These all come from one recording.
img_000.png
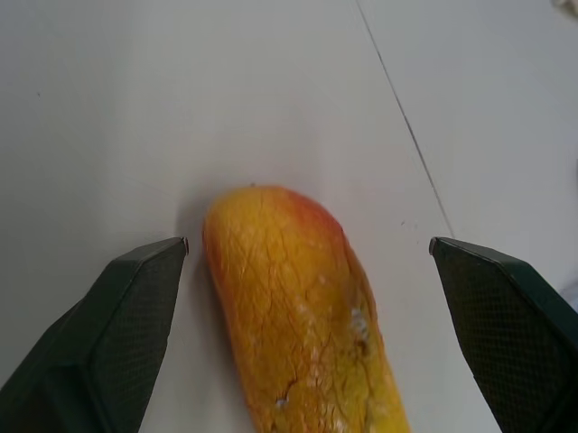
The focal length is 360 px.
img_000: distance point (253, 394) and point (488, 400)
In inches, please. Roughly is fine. 2
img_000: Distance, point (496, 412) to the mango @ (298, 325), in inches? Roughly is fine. 2
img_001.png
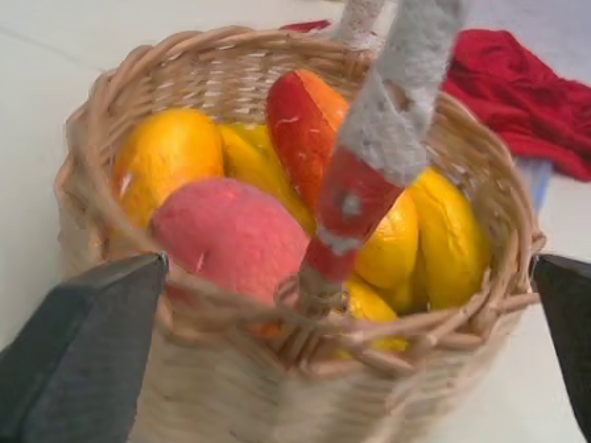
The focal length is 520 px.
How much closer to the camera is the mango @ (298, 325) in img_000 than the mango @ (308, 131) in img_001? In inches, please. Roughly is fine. 6
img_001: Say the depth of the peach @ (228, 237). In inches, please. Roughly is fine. 7
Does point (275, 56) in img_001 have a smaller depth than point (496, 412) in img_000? no
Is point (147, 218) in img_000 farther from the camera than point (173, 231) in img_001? no
